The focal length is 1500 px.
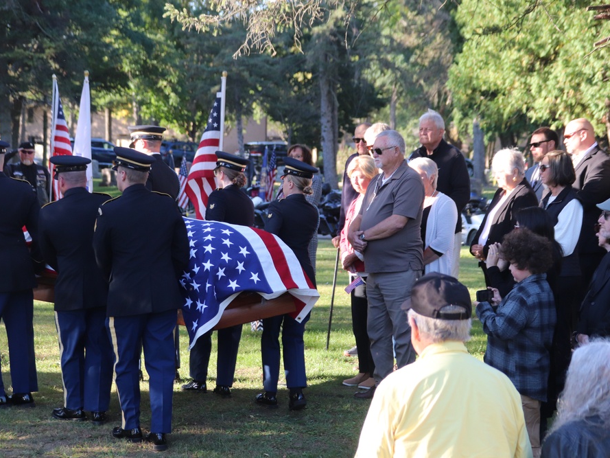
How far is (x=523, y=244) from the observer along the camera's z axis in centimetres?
837

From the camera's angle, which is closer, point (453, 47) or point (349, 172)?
point (349, 172)

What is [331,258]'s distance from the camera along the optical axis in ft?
107

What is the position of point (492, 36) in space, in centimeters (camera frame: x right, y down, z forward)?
(413, -425, 3319)

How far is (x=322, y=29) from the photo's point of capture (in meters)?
62.5

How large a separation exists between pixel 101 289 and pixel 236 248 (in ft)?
3.35

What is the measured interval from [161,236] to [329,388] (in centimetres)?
362

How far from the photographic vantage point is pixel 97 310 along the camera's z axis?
36.6 ft

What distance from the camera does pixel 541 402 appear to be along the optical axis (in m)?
8.79

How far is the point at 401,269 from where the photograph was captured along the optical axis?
11.2 metres

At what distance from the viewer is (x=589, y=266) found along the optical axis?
39.3 feet

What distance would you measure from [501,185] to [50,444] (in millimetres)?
3997

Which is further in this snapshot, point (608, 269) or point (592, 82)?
point (592, 82)

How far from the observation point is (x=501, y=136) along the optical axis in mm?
66061

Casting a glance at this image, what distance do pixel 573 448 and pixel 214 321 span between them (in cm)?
561

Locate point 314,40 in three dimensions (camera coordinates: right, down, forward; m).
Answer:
(0.40, -7.92, 63.41)

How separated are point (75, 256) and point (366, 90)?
63686mm

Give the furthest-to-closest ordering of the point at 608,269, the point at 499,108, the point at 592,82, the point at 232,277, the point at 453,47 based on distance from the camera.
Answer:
1. the point at 453,47
2. the point at 499,108
3. the point at 592,82
4. the point at 232,277
5. the point at 608,269

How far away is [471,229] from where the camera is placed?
39030 millimetres

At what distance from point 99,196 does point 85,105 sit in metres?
4.51

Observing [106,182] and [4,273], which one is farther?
[106,182]

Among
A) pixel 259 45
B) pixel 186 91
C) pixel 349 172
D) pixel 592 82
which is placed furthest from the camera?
pixel 186 91

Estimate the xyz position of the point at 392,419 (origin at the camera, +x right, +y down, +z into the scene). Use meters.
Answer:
(0.30, 0.65, 5.13)
